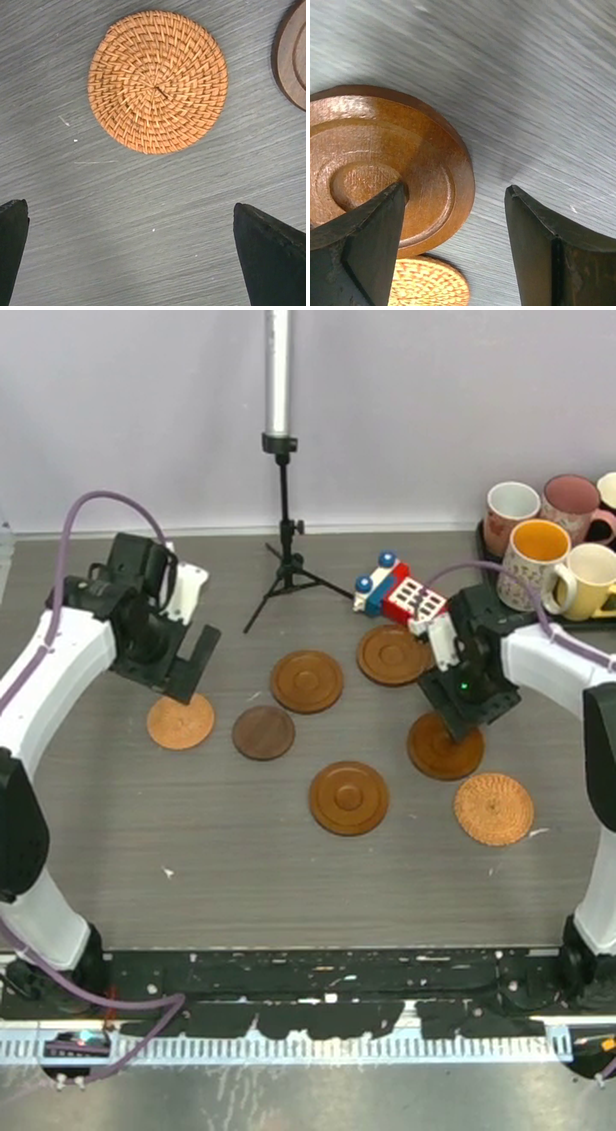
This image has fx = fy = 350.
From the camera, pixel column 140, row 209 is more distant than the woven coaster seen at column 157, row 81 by 1.9 inches.
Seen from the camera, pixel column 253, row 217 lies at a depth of 4.9 inches.
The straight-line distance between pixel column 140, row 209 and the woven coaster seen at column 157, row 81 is 4.3 inches.
